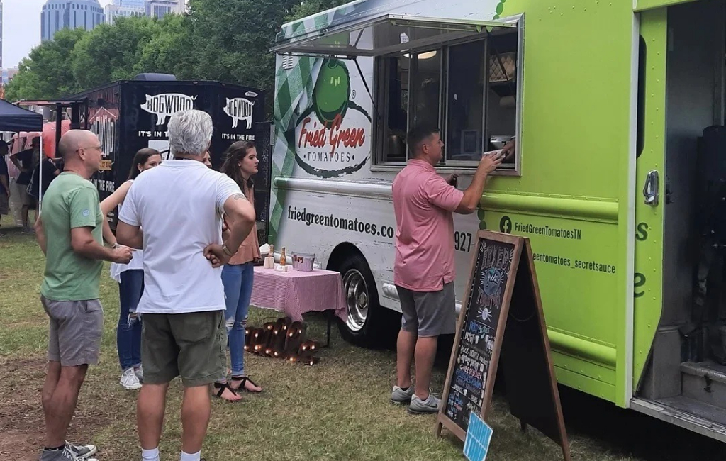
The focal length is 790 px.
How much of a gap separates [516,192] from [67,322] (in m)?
2.50

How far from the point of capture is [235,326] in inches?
207

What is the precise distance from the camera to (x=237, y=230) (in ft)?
11.5

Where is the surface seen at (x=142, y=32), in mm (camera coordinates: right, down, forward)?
(-10438, -9332, 37469)

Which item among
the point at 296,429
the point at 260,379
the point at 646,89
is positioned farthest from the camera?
the point at 260,379

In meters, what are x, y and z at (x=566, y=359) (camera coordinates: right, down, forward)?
(1.10, 0.69, 4.28)

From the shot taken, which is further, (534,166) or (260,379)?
(260,379)

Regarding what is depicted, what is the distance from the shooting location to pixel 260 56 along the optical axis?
900 inches

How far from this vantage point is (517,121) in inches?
178

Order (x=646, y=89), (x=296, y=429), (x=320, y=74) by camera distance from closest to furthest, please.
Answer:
(x=646, y=89) → (x=296, y=429) → (x=320, y=74)

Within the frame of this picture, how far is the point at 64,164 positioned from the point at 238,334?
1787 mm

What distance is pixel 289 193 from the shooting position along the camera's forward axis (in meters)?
7.41

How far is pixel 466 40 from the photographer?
5047 millimetres

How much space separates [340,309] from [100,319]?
110 inches

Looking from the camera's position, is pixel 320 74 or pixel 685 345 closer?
pixel 685 345

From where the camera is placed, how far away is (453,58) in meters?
5.23

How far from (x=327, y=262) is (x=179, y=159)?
10.9 feet

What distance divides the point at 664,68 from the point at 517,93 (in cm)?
95

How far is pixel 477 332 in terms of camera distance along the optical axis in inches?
172

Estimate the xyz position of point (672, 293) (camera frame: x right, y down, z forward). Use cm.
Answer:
(159, 32, 407)

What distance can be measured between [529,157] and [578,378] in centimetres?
123

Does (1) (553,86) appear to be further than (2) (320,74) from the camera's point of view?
No

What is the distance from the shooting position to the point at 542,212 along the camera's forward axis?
14.3 feet
